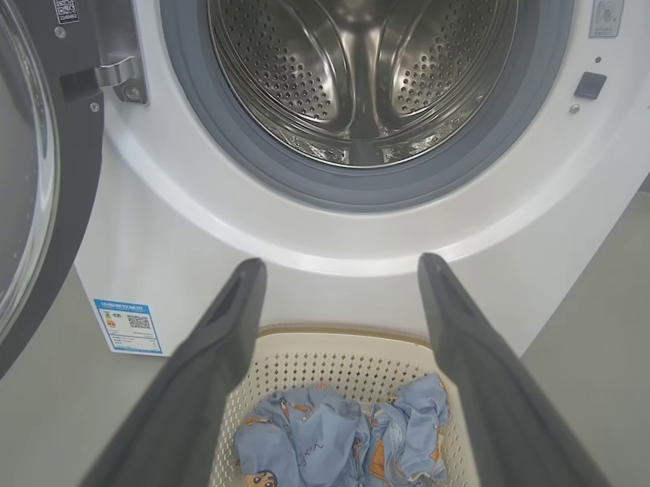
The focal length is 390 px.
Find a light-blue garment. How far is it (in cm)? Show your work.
Position in the image: (309, 436)
Edges: (234, 448), (437, 430)
Span in pixels = √((437 - 234)² + (448 - 430)²) = 204 px
Physical span ≈ 22.0 cm
Depth = focal length × physical span / span in pixels = 390 × 22.0 / 204 = 42.1 cm
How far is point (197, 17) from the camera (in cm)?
28.5
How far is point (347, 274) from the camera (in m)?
0.437
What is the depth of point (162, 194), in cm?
37.0
